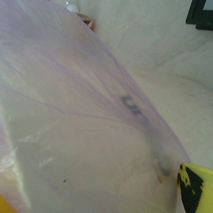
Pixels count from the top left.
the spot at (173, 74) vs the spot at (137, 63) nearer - The spot at (173, 74).
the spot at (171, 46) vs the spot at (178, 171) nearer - The spot at (178, 171).
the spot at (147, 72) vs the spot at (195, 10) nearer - The spot at (195, 10).
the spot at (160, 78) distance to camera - 326 mm.
